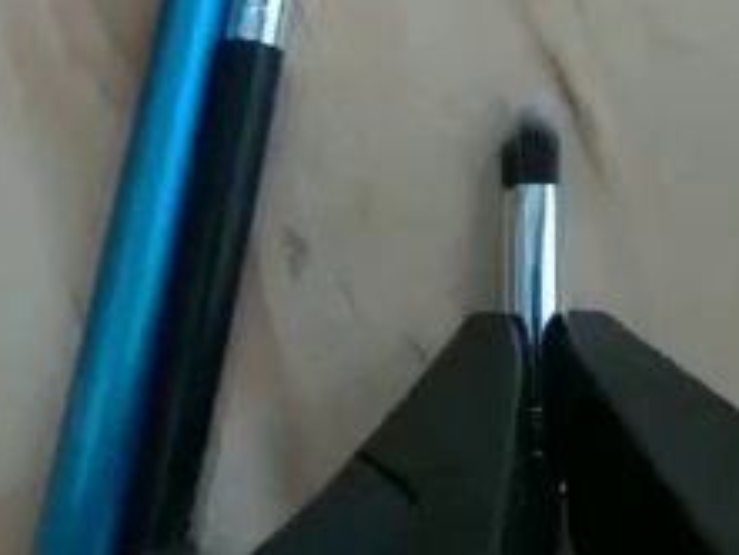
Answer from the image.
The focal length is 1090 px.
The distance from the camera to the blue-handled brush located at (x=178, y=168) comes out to 0.107 meters.
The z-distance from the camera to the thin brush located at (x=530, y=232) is 0.105 meters.
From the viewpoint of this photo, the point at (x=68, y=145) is 0.112 meters away.
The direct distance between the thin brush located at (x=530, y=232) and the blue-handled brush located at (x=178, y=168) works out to 0.035 meters.
